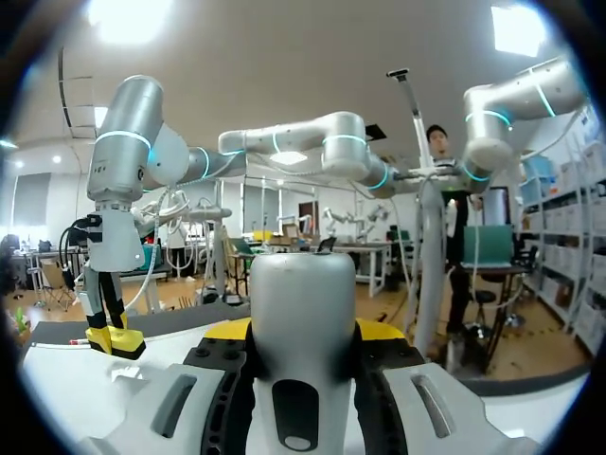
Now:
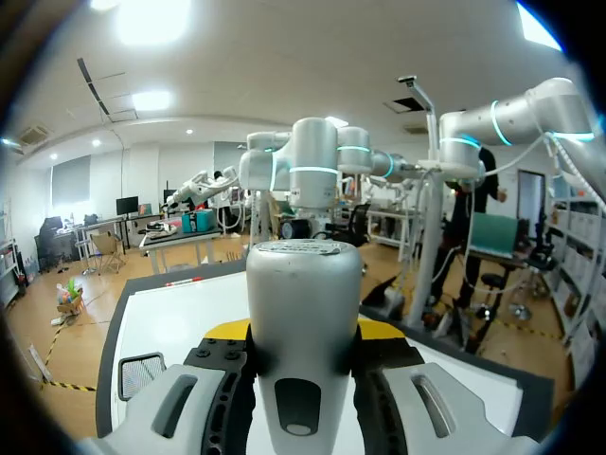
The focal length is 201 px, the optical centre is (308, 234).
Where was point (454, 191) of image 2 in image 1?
[453, 201]
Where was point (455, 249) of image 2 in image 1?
[452, 269]
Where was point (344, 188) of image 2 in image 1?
[302, 226]
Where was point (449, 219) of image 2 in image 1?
[450, 232]
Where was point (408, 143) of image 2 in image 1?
hidden
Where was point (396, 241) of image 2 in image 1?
[364, 276]
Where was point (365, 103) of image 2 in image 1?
hidden
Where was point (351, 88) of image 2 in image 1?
[314, 116]
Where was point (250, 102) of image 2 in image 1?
[208, 131]
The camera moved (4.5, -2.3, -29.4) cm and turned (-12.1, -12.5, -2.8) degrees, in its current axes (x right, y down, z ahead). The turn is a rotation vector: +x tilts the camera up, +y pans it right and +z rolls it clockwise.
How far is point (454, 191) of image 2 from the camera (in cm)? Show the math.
In image 1: (453, 201)
Lens distortion: too large to triangulate
Estimated depth ≈ 80.4 cm
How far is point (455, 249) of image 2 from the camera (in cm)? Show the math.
In image 1: (452, 269)
Lens distortion: too large to triangulate
Estimated depth ≈ 104.4 cm
